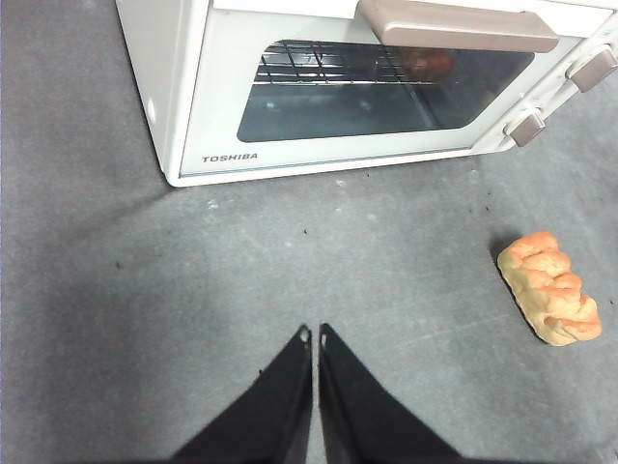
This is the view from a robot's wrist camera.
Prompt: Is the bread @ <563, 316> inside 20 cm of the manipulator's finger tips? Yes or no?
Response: No

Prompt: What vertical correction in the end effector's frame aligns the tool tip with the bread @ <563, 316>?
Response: Down by 13.0 cm

